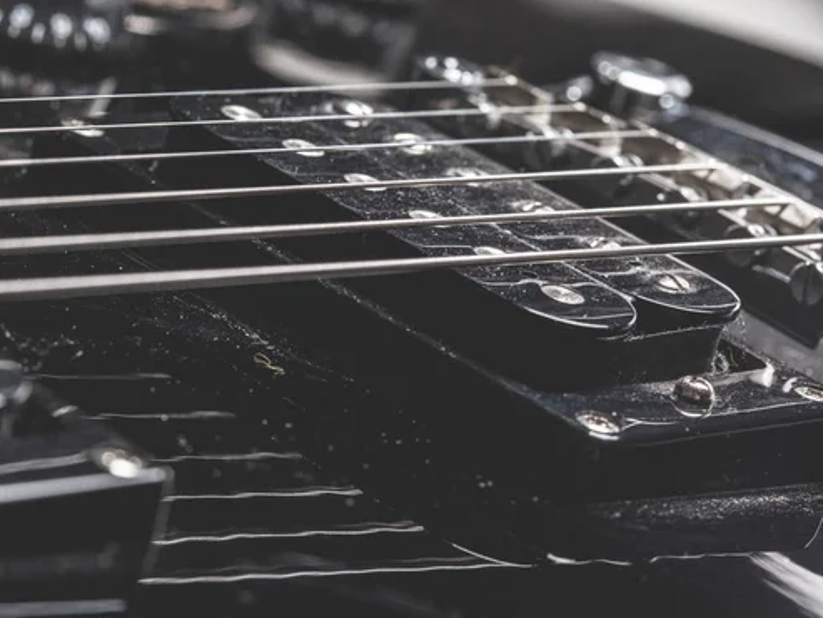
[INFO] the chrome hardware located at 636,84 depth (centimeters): 32.8
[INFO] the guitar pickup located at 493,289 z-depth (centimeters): 23.9
